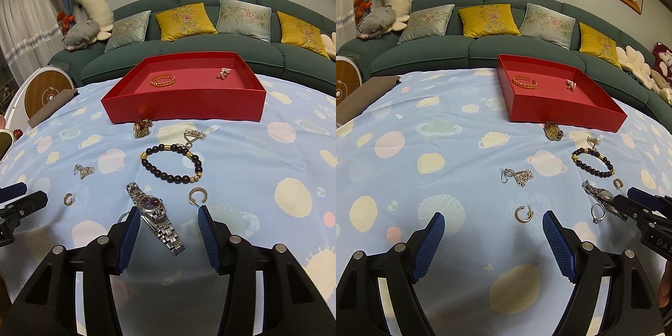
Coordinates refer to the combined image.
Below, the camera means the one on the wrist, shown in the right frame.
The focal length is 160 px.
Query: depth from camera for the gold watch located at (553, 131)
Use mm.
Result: 228 mm
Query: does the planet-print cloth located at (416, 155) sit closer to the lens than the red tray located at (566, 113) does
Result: yes
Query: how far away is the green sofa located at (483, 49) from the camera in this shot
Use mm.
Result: 706 mm
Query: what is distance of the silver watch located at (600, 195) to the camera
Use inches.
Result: 6.9 in
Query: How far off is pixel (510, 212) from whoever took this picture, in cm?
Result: 15.8 cm
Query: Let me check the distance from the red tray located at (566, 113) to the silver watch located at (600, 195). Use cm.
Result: 13.7 cm
